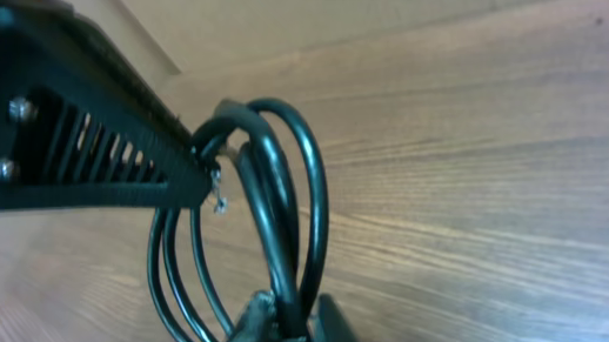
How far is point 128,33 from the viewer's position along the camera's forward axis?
1.013m

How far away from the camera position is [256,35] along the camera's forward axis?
2.728 ft

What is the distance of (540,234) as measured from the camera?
0.345 m

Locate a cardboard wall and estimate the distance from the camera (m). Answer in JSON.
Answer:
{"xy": [341, 11], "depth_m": 0.689}

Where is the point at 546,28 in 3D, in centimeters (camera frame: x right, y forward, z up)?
(31.6, 49.7, 18.6)

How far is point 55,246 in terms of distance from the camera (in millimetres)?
805

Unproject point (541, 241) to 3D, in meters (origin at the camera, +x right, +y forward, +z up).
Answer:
(0.212, 0.340, -0.063)

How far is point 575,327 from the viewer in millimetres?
291

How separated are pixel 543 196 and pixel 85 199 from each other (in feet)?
1.261

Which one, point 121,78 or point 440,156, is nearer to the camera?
point 121,78

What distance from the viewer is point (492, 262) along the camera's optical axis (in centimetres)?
35.1

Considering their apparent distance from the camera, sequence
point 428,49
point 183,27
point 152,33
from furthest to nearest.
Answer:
point 152,33 → point 183,27 → point 428,49

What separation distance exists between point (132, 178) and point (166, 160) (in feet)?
0.052

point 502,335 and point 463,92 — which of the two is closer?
point 502,335

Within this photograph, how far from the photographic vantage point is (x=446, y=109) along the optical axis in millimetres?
495

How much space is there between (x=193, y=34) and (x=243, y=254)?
24.86 inches

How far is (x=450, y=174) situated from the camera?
1.416 ft

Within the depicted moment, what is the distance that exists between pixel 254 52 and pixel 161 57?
0.348 m
